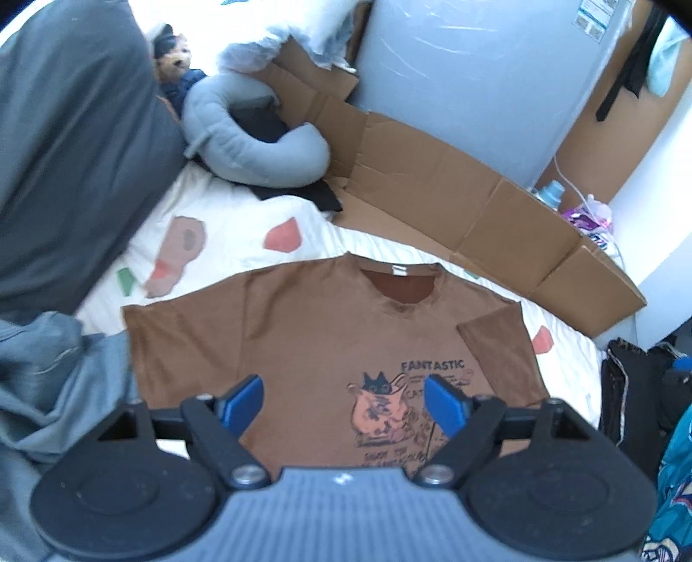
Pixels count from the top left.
lens-to-pixel (x=204, y=241) distance (cm): 45.1
distance from camera to pixel (x=524, y=273) (cm): 60.9
pixel (x=216, y=56) camera distance (cm): 42.5
